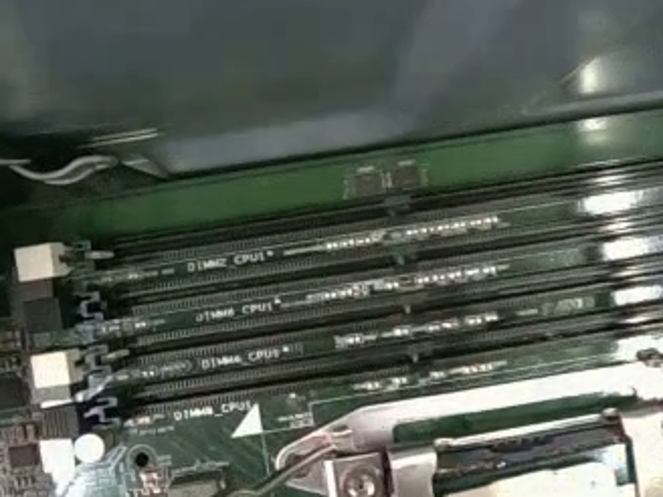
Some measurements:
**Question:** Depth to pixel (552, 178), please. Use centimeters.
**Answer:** approx. 17.1 cm

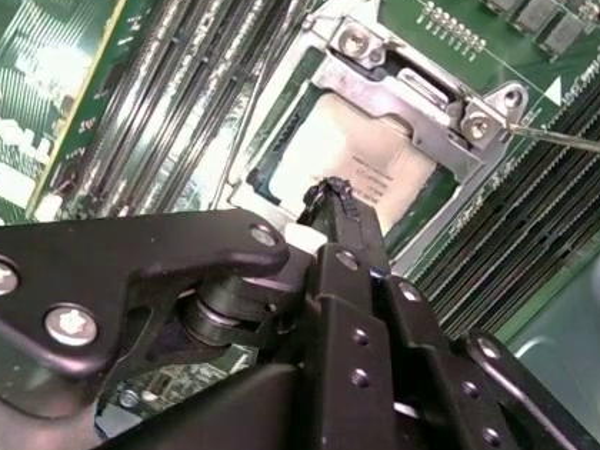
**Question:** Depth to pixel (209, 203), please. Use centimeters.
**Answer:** approx. 19.8 cm

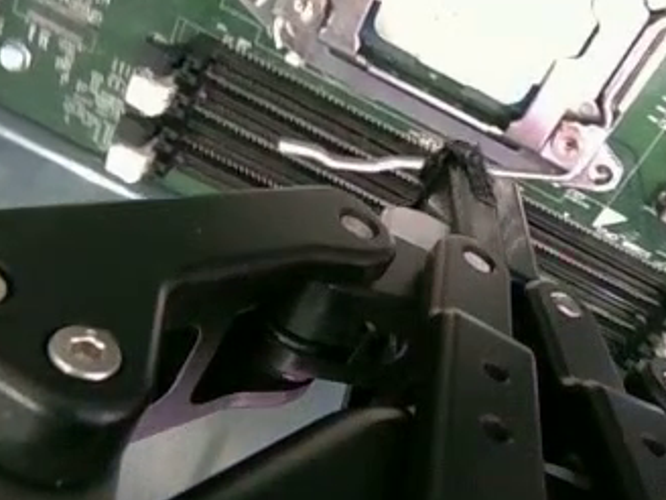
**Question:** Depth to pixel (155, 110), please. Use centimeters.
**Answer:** approx. 19.9 cm

